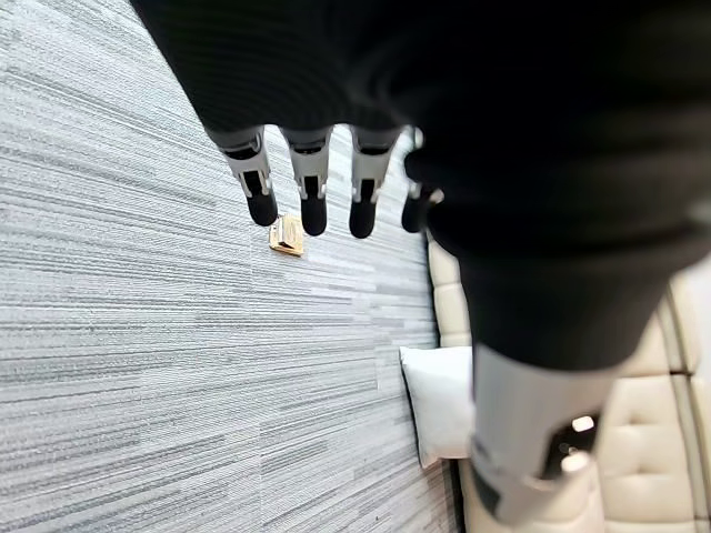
Between point x=524, y=445 and point x=387, y=136, which is further from where the shot was taken?
Answer:
Probably point x=387, y=136.
How far is point x=467, y=498 from me, looking through this camera in m?
Answer:
Approximately 1.346 m.
Calculate the distance from point x=379, y=269 to point x=387, y=136. Answer in m.
Answer:
They're about 1.069 m apart.
Find the distance between point x=396, y=91 and the camera. Answer in m.
Answer:
Maybe 0.053 m.
